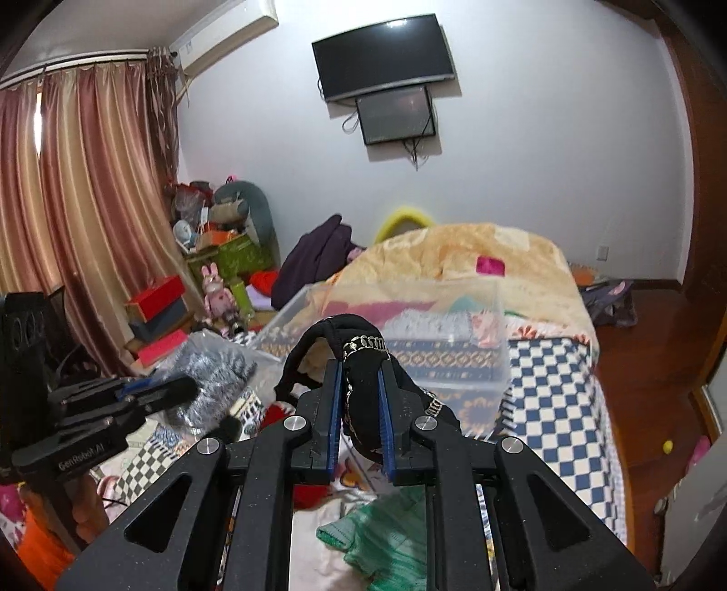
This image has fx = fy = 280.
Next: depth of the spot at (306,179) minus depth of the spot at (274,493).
About 1584 mm.
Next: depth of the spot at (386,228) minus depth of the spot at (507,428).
About 1415 mm.
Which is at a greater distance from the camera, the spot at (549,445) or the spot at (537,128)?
The spot at (537,128).
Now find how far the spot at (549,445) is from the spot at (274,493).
About 238 mm.
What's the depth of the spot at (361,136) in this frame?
About 1406 mm.
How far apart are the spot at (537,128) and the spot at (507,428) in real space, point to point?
About 1578 mm.
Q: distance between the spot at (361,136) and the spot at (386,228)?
About 572 mm.
